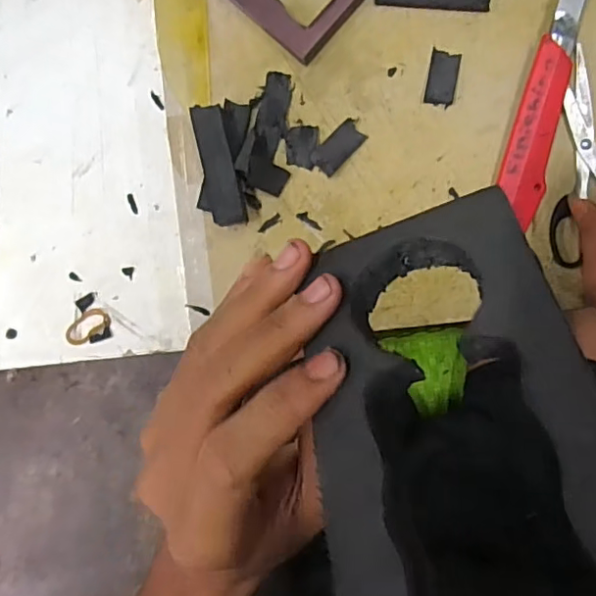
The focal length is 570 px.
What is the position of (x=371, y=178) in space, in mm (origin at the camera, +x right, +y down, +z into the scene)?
(54, -88, 413)

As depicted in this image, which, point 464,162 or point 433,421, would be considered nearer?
point 433,421

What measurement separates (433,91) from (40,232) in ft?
1.057

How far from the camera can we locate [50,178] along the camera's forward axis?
461mm

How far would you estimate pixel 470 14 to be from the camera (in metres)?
0.394

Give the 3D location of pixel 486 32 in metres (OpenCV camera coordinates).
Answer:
(0.137, -0.192, 0.392)

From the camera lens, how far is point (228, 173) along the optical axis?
40.0 cm

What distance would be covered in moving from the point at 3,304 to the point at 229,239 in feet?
0.636

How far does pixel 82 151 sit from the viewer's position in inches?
17.92

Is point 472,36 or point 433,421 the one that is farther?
point 472,36

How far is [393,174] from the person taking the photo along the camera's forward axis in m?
0.410

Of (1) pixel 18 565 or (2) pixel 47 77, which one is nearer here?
(2) pixel 47 77

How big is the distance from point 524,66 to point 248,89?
203 millimetres

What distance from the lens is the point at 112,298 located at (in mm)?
458

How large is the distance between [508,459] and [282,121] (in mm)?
327

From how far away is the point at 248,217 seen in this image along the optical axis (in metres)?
0.428

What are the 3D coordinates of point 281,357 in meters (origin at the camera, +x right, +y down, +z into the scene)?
(-0.005, 0.018, 0.184)

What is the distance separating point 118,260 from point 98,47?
0.167 metres

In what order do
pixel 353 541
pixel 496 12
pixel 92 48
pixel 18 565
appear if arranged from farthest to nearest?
pixel 18 565 > pixel 92 48 > pixel 496 12 > pixel 353 541

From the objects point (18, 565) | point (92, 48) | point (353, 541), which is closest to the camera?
point (353, 541)

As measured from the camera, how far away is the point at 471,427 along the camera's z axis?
6.11 inches

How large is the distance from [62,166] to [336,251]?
337mm

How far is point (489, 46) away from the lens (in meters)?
0.392
